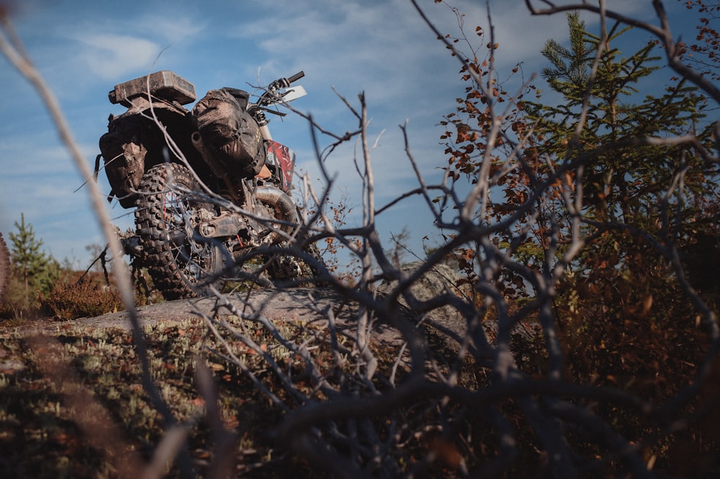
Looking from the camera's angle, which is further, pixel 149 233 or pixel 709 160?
pixel 149 233

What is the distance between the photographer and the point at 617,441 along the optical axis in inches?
55.5

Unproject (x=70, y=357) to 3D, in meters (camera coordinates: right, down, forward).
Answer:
(-1.97, 0.80, 3.19)

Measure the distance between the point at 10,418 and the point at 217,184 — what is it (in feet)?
17.8

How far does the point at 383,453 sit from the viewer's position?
182 cm

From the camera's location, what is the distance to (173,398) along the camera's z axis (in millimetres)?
2744

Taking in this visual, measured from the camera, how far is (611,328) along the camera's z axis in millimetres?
2990

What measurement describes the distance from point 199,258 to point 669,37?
598 centimetres

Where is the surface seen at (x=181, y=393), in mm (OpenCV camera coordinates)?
(-1078, 931, 2820)

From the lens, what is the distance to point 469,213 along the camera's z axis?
1531 millimetres

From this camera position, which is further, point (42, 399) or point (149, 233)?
point (149, 233)

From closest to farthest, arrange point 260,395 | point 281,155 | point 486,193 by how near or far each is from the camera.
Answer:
1. point 486,193
2. point 260,395
3. point 281,155

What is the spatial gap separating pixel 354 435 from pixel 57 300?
602cm

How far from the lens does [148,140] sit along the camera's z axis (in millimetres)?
6816

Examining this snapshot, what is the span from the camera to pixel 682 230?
3723mm

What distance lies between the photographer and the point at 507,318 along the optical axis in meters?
1.70

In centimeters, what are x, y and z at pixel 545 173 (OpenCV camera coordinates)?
(168, -60, 424)

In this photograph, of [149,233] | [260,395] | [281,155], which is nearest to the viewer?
[260,395]

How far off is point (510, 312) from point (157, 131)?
18.4 feet

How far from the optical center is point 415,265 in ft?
23.2

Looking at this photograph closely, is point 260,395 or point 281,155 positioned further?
point 281,155

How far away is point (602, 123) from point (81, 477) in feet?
17.4

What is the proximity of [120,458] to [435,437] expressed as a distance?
4.78 ft
